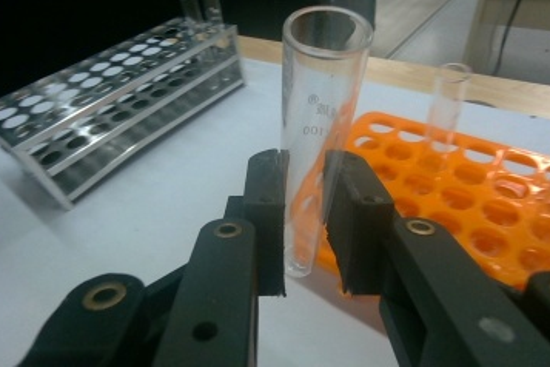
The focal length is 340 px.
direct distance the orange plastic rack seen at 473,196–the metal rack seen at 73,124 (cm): 31.5
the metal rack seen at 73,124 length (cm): 23.8
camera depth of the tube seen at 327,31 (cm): 6.9
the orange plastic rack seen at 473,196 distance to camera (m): 0.189
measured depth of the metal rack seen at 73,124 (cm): 29.2
